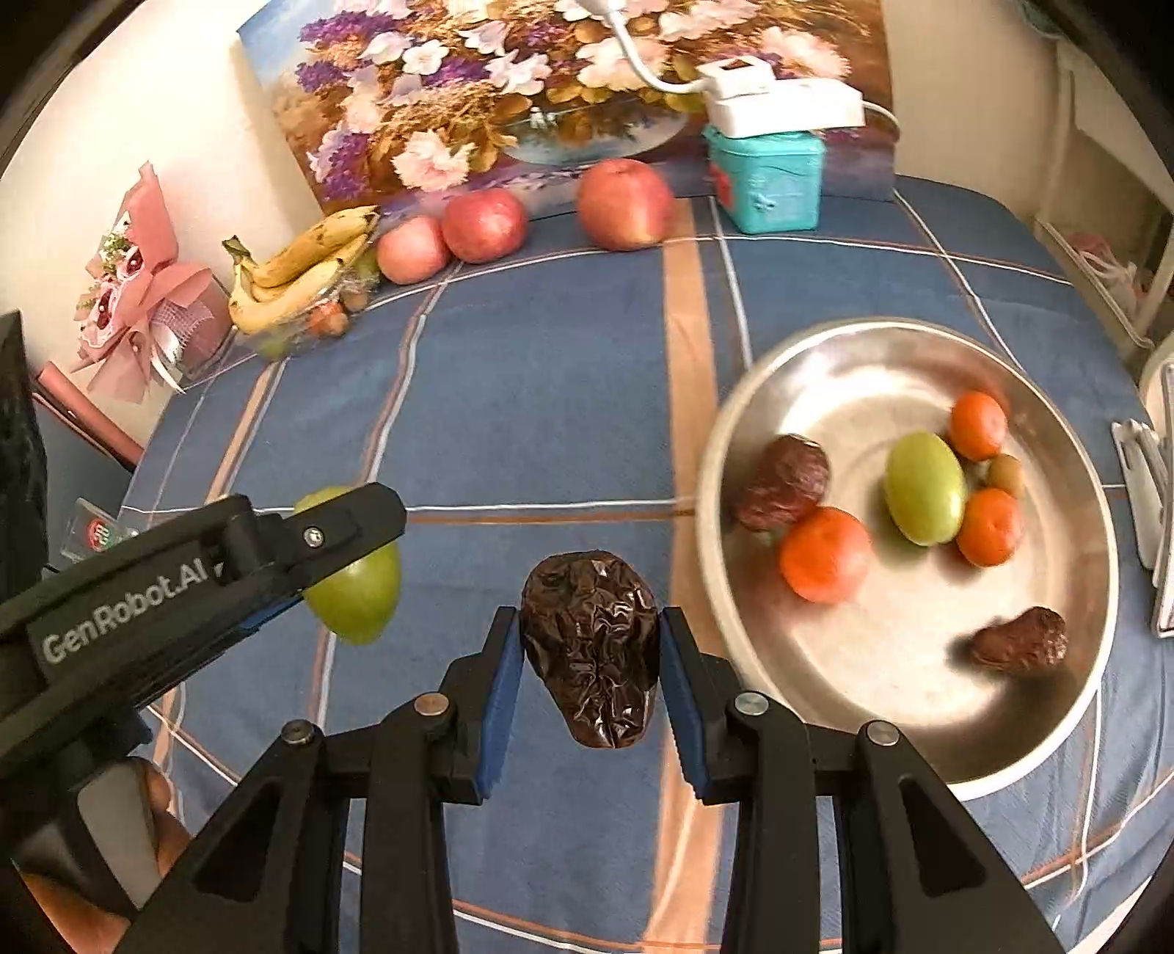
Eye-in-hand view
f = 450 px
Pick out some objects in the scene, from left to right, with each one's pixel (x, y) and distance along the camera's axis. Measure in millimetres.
1. yellow banana: [250, 315], 348 mm
2. yellow banana: [337, 230], 312 mm
3. green fruit: [366, 267], 363 mm
4. red apple: [414, 250], 342 mm
5. red apple: [479, 227], 318 mm
6. red apple: [622, 205], 270 mm
7. teal plastic box: [773, 183], 246 mm
8. brown dried date: [791, 478], 161 mm
9. small orange fruit: [825, 558], 156 mm
10. green fruit: [925, 485], 151 mm

